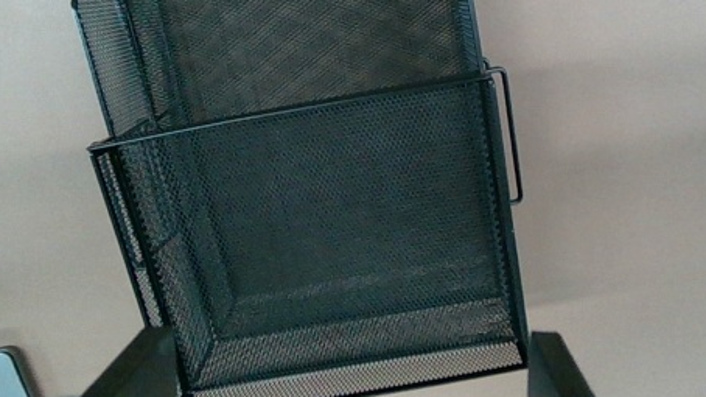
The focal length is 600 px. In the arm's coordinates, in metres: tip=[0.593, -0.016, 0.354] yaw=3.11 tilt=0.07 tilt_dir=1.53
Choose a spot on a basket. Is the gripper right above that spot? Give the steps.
Basket: pixel (302, 162)
Where the gripper would land: (380, 118)
Gap right in the picture ~ -0.068 m
Gap up in the picture ~ -0.038 m
Picture right, in the arm's axes = (cos(yaw), sin(yaw)) = (cos(3.11), sin(3.11)) = (-1.000, 0.032)
Picture up, in the arm's axes = (-sin(yaw), cos(yaw)) = (-0.032, -1.000)
Move = gap right * picture right + gap up * picture up = -0.068 * (-1.000, 0.032) + (-0.038) * (-0.032, -1.000) = (0.069, 0.036) m
Goal = tip + move = (0.593, -0.016) + (0.069, 0.036) = (0.662, 0.020) m
Distance to move = sqrt(0.069**2 + 0.036**2) = 0.078 m
Lined up (within 0.02 m)? 0.078 >= 0.02, so no
